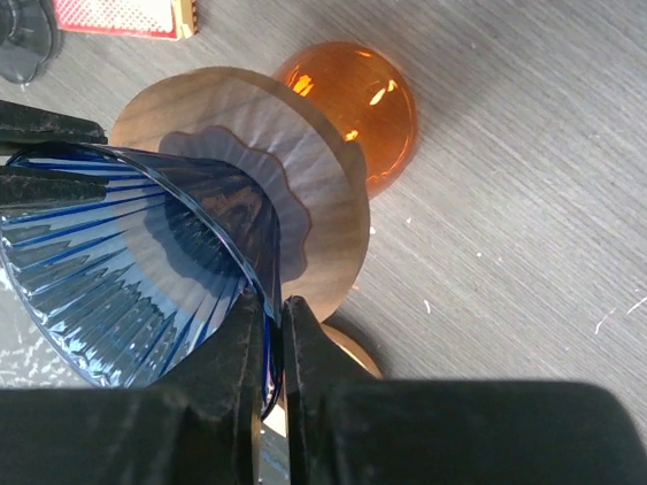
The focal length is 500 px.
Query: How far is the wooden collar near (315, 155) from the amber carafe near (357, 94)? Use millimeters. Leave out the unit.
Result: 117
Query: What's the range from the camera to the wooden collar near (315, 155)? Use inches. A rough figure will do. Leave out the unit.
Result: 6
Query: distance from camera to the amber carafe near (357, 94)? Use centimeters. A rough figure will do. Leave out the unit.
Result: 26
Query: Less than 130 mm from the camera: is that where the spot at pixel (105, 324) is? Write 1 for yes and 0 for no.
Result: 0
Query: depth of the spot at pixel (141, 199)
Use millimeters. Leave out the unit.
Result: 164
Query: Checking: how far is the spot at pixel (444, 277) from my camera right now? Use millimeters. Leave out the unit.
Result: 314
